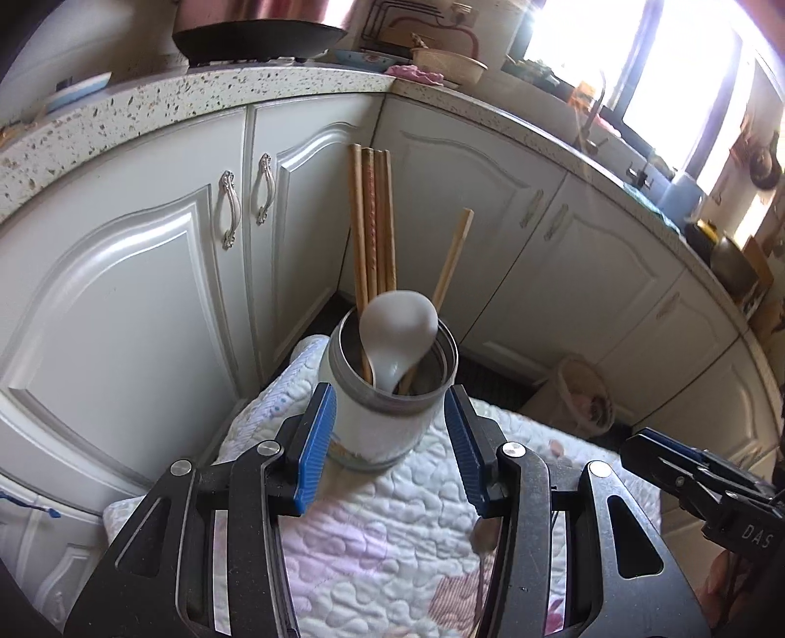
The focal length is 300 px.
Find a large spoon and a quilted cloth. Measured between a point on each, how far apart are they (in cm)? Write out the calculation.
Large spoon: pixel (399, 324), depth ~ 19.7 cm
Quilted cloth: pixel (380, 557), depth ~ 19.6 cm
Gap in the image plane ~ 19.5 cm
Depth gap = 19.7 - 19.6 = 0.1 cm
Straight-line distance = sqrt(gap in the image plane**2 + depth gap**2) = sqrt(19.5**2 + 0.1**2) = 19.5 cm
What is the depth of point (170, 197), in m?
0.220
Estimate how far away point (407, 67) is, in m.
0.546
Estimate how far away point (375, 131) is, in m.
0.634
